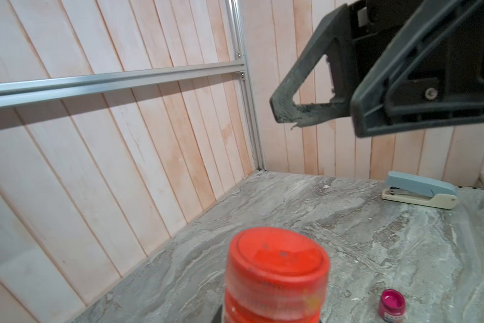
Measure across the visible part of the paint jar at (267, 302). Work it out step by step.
Real size: about 2.8 cm
Endpoints: (224, 297), (320, 310)
Size in the image = sqrt((320 - 224)^2 + (310 - 297)^2) = 97 px
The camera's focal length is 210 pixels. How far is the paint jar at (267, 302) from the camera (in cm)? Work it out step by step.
Depth = focal length * real size / size in the image = 210 * 2.8 / 97 = 6.1 cm
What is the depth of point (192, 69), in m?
0.56
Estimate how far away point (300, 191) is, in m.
0.66
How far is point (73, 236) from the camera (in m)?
0.41
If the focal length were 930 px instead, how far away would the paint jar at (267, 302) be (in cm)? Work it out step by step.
Depth = focal length * real size / size in the image = 930 * 2.8 / 97 = 26.8 cm
